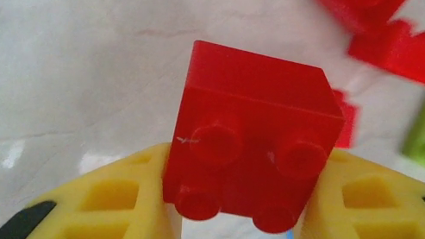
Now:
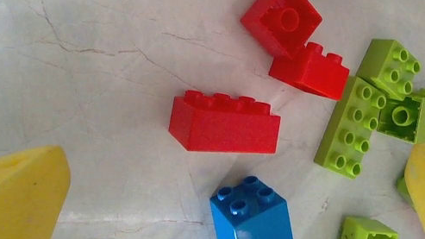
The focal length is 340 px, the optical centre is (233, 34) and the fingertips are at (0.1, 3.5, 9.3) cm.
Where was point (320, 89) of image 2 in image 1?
[409, 74]
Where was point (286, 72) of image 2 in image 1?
[368, 52]
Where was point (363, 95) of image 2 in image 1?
out of view
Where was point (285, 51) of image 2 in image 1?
[367, 28]
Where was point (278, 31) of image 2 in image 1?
[358, 5]
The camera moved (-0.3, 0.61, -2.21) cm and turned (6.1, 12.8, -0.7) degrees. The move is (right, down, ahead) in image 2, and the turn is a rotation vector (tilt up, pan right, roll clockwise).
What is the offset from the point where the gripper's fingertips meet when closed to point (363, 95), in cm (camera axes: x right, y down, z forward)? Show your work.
Match in image 1: out of view, so can't triangulate
Depth by eye ≈ 22.8 cm
Right of the camera = (x − centre x) × depth ÷ focal length = (363 − 233) × 22.8 ÷ 340 = 8.7 cm
Down from the camera = (y − centre y) × depth ÷ focal length = (95 − 34) × 22.8 ÷ 340 = 4.1 cm
Offset = (right, down, depth) − fingertips = (8.7, 4.1, 22.8) − (0.1, 3.5, 9.3) = (8.6, 0.6, 13.5) cm
If I closed now, would that point be between the fingertips? no
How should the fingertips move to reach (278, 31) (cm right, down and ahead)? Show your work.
Match in image 1: (358, 5)
Lens distortion: small
With the camera's turn undone = (358, 5) rotated by (-6.1, -12.8, 0.7) degrees = (277, 43)
Shift in y = 43 − 31 = 12 px
Pixels from centre = 43 − 34 = 9 px
Depth = (focal length × move down − pixels from centre × move ahead) ÷ shift = (340 × 0.61 − 9 × (-2.21)) ÷ 12 = (207.4 − (-19.89)) ÷ 12 = 227.29 ÷ 12 = 18.9 cm
Right of the camera = (x − centre x) × depth ÷ focal length = (278 − 233) × 18.9 ÷ 340 = 2.5 cm
Down from the camera = (y − centre y) × depth ÷ focal length = (31 − 34) × 18.9 ÷ 340 = -0.2 cm
Offset = (right, down, depth) − fingertips = (2.5, -0.2, 18.9) − (0.1, 3.5, 9.3) = (2.4, -3.7, 9.6) cm
If I closed now, would that point be between the fingertips? no
